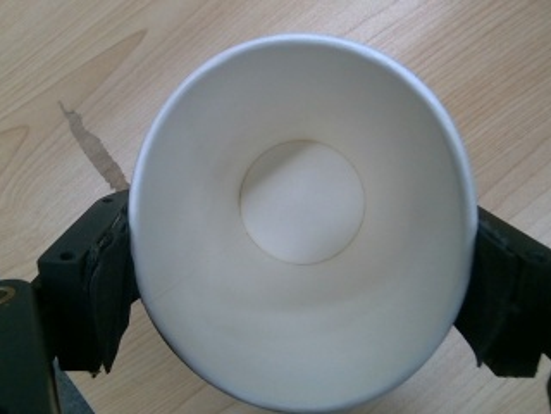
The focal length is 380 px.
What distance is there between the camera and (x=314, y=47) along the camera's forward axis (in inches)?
3.28

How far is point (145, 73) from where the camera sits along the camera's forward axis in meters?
0.169

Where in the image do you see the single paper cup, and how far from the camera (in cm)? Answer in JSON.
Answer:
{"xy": [302, 225], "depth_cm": 14.7}

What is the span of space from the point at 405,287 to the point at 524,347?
26 millimetres

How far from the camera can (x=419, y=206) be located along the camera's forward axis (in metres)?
0.098

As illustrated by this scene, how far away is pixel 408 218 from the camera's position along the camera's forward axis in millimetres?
102

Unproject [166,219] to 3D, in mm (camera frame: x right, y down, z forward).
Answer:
(-27, 3, 90)

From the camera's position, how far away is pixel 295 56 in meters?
0.086

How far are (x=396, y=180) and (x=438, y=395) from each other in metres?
0.119

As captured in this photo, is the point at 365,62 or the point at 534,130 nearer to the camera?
the point at 365,62

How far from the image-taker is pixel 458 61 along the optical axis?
17.4cm

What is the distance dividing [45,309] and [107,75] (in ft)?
0.444

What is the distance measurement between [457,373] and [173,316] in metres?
0.146

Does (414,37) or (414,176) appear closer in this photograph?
(414,176)

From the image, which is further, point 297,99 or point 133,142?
point 133,142

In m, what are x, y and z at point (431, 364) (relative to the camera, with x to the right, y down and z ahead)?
(0.069, 0.070, 0.173)

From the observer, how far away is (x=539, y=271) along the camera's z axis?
0.071 metres

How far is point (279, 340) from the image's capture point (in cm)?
9.4
